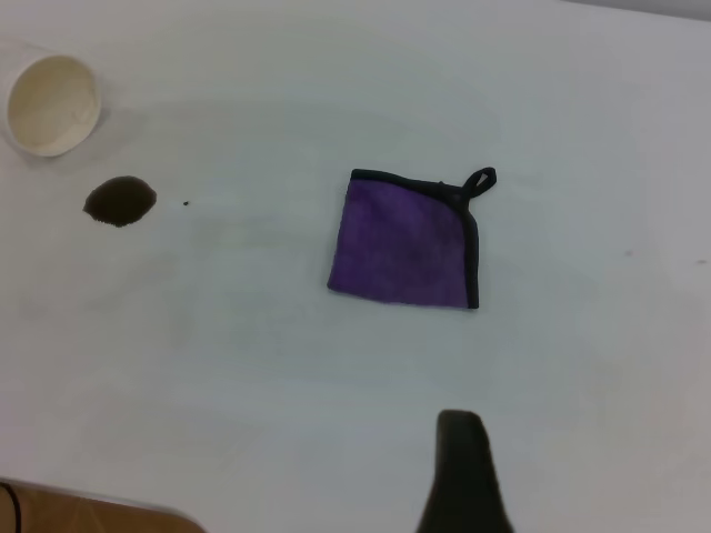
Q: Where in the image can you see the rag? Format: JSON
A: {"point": [404, 238]}
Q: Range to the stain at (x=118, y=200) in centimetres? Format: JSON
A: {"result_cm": 57.3}
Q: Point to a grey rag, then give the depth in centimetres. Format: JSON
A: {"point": null, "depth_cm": null}
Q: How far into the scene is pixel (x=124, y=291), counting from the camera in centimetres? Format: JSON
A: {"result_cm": 52.9}
